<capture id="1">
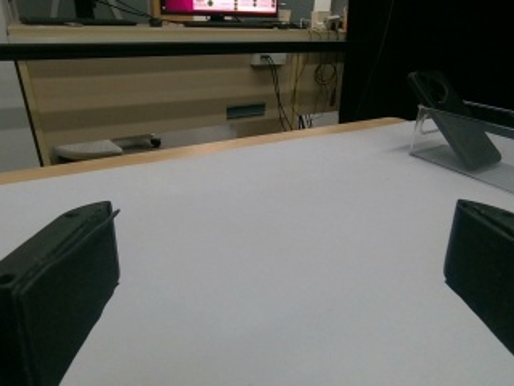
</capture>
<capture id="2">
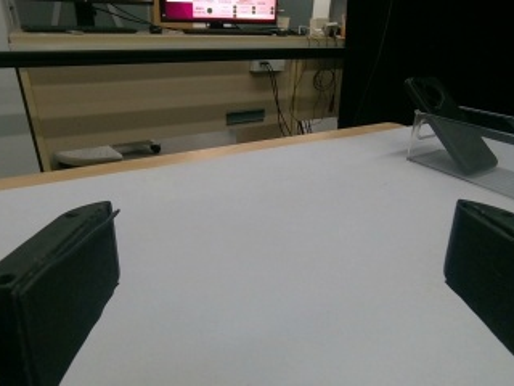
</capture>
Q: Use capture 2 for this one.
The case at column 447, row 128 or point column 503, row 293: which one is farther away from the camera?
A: The case at column 447, row 128
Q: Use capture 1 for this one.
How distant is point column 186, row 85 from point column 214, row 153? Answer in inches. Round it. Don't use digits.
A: Forty-four inches
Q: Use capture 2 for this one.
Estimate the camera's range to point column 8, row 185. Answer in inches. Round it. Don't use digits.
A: Seventeen inches
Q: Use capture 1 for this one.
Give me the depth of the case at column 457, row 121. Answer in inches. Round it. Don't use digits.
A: Eighteen inches
